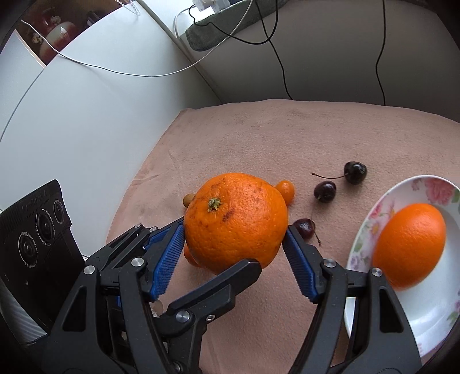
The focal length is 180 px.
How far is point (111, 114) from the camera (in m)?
0.321
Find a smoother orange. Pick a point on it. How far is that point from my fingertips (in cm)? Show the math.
Where the fingertips would meet: at (233, 230), depth ~ 12.9 cm
Smoother orange: at (235, 218), depth ~ 9.5 cm
Forward = object depth - fingertip depth = 9.5 - 12.9 = -3.4 cm
Right of the fingertips ~ 0.1 cm
Down from the fingertips ~ -1.7 cm
Distance = sqrt(forward**2 + right**2 + down**2) = sqrt((-3.4)**2 + 0.1**2 + (-1.7)**2) = 3.8 cm
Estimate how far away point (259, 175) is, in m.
0.236
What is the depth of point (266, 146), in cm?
25.5
